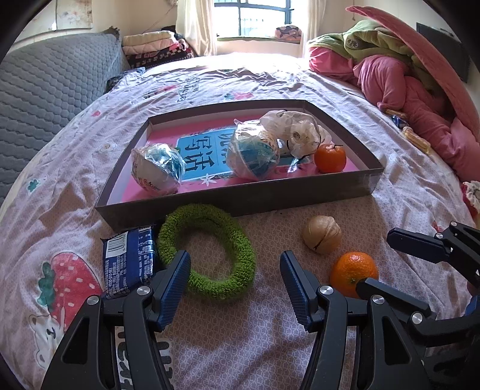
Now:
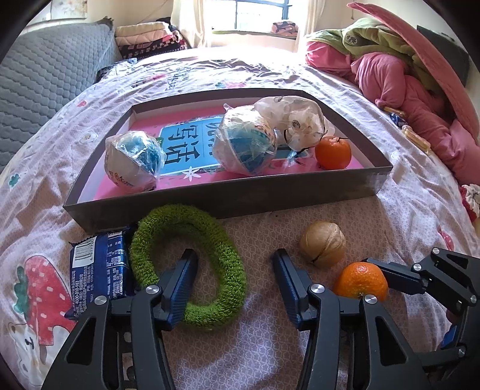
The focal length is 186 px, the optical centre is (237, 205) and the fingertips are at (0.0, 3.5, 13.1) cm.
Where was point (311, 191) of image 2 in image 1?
[310, 192]
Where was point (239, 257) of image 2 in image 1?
[250, 243]
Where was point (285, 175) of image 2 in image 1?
[288, 179]
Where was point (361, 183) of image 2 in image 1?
[355, 184]
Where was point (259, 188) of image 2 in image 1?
[265, 190]
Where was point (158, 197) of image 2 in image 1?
[180, 199]
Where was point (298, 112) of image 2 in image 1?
[298, 125]
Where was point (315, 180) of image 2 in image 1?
[314, 182]
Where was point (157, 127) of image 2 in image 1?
[174, 138]
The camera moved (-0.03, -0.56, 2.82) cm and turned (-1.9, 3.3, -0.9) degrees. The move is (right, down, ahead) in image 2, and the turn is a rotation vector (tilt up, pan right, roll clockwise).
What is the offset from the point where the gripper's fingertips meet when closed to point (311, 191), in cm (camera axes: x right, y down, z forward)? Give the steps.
In image 1: (310, 192)
Lens distortion: small
Without the rotation = (310, 192) rotated by (1.9, -3.3, 0.9) degrees = (298, 187)
Parallax in x = 298 - 311 = -13 px
Pixels from centre = 298 - 237 = 61 px
Depth = (focal length * move right - pixels from centre * move ahead) / parallax = (186 * (-0.03) - 61 * 2.82) / (-13) = (-5.58 - 172.02) / (-13) = -177.6 / (-13) = 13.7 cm
Right of the camera: about 5.8 cm
Down from the camera: about -1.1 cm
From the fingertips = (right, down, depth) - fingertips = (5.8, -1.1, 13.7) - (0.0, 3.5, 13.1) = (5.8, -4.6, 0.6) cm
Between the fingers? no
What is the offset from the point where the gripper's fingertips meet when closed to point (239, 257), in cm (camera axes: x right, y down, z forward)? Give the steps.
In image 1: (250, 243)
Lens distortion: too large to triangulate
Depth: about 11.9 cm
Right of the camera = (x - centre x) * depth / focal length = (239 - 237) * 11.9 / 186 = 0.1 cm
Down from the camera = (y - centre y) * depth / focal length = (257 - 205) * 11.9 / 186 = 3.3 cm
From the fingertips = (right, down, depth) - fingertips = (0.1, 3.3, 11.9) - (0.0, 3.5, 13.1) = (0.1, -0.2, -1.2) cm
Between the fingers? yes
